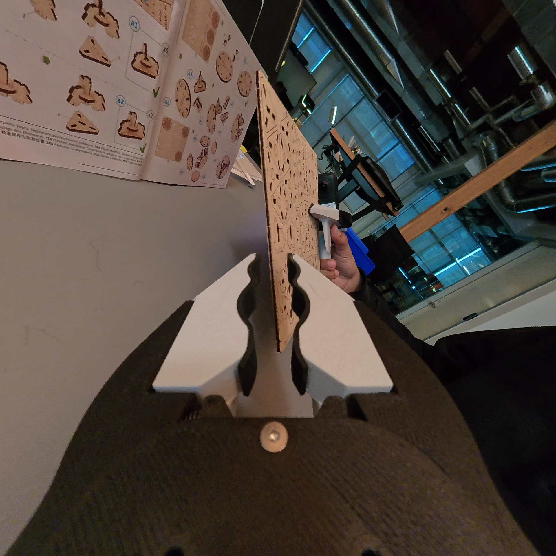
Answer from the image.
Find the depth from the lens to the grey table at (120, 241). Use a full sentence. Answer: By my estimate, the grey table at (120, 241) is 17.3 cm from the camera.
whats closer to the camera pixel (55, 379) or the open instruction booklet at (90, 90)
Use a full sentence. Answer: Out of pixel (55, 379) and the open instruction booklet at (90, 90), closest to the camera is pixel (55, 379).
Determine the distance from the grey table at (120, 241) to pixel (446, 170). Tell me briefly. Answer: Straight-line distance, the grey table at (120, 241) to pixel (446, 170): 530.3 cm.
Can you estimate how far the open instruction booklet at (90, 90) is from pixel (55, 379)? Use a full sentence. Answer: The distance separating pixel (55, 379) and the open instruction booklet at (90, 90) is roughly 18.8 cm.
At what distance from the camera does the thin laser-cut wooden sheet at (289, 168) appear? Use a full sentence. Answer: Relative to the camera, the thin laser-cut wooden sheet at (289, 168) sits at a depth of 19.6 cm.
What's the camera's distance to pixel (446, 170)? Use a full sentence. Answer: Seen from the camera, pixel (446, 170) lies at a depth of 407.9 cm.
